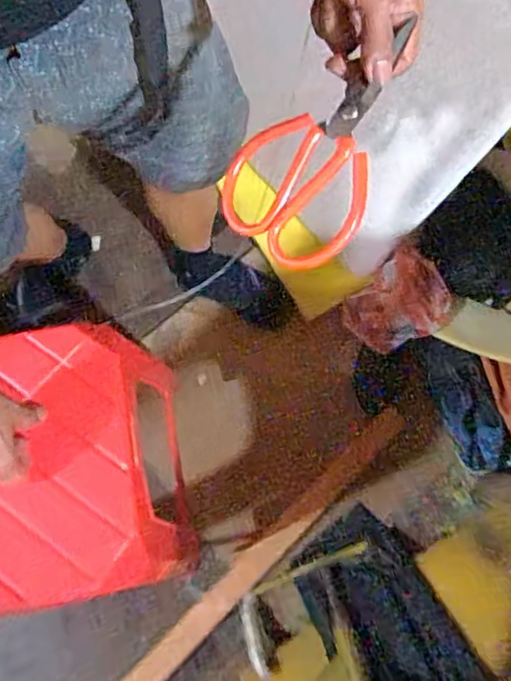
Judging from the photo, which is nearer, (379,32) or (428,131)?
(379,32)

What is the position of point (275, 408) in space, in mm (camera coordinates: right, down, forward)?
(40, 130, 1208)

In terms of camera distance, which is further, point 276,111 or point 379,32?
point 276,111

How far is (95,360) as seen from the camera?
0.669m

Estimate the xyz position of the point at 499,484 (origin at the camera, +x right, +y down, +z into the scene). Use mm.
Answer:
(447, 257, 1110)

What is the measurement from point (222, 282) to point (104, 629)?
2.227ft

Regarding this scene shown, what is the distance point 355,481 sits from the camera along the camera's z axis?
1182 millimetres

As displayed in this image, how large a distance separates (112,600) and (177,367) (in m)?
0.444

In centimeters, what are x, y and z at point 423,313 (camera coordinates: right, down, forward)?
(31.7, -5.6, 110.5)

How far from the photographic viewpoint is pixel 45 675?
128.4cm

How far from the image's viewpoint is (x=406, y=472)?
1.174 meters

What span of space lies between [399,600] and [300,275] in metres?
0.611

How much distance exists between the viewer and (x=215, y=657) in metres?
1.111

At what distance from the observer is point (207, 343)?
1.209 meters

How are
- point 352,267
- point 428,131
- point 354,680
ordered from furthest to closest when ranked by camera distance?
point 352,267, point 354,680, point 428,131

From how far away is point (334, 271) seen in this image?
1.176 m

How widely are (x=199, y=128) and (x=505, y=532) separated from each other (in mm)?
870

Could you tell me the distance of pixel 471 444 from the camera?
114.8 centimetres

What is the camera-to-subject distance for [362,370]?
3.969 feet

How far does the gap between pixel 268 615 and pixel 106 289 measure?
680 mm

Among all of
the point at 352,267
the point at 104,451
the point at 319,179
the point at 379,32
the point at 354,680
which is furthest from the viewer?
the point at 352,267

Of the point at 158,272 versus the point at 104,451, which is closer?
the point at 104,451

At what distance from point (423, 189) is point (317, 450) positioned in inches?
21.78
